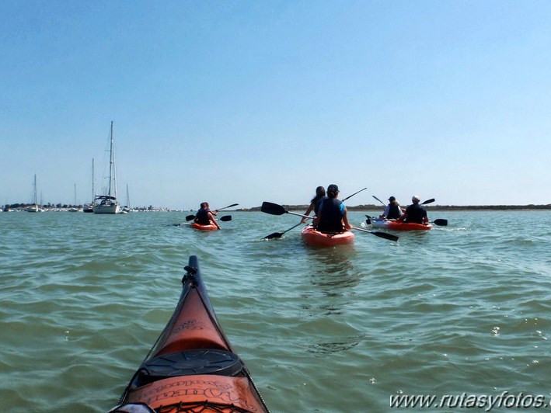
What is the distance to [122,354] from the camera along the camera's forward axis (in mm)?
4048

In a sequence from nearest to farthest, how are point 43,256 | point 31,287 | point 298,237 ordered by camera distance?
point 31,287 < point 43,256 < point 298,237

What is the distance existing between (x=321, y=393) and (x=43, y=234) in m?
16.8

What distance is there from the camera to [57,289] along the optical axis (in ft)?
21.3

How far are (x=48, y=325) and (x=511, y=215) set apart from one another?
58.6 metres

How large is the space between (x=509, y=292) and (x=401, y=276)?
1867mm

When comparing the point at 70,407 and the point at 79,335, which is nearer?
the point at 70,407

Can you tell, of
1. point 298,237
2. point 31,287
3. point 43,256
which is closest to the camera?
point 31,287

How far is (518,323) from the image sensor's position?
15.6 ft

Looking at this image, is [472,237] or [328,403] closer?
[328,403]

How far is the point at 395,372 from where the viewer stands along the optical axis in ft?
11.9

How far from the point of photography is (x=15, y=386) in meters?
3.36

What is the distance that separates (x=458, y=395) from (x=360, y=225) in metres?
21.8

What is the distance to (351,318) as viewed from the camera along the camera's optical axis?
5.14 metres

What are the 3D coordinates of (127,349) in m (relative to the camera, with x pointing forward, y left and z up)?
(4.17, 1.41, -1.37)

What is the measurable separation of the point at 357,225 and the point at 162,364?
76.2 feet

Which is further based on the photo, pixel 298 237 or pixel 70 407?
pixel 298 237

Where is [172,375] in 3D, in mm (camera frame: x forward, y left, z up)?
(2577, 606, -1000)

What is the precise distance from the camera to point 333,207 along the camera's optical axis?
38.8 ft

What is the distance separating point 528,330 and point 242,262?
6412 mm

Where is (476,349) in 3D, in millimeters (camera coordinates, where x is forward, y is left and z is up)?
(4025, -1879, -1344)

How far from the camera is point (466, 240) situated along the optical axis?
1458 centimetres

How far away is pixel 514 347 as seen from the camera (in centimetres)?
406
